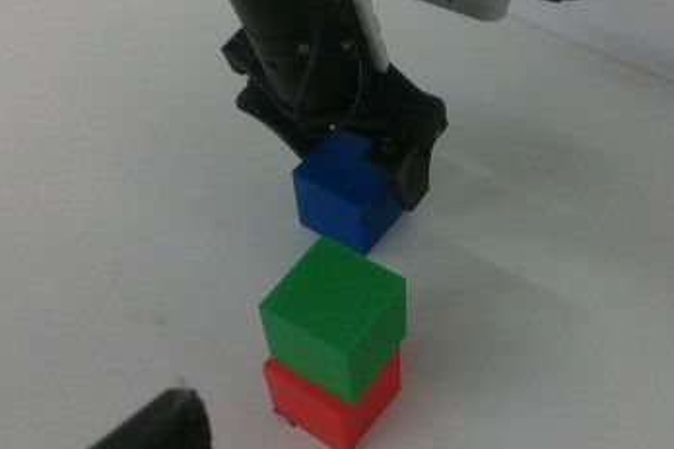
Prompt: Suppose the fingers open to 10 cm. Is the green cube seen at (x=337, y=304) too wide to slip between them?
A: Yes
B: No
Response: B

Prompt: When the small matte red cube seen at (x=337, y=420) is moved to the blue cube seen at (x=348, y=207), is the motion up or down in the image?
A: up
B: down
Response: A

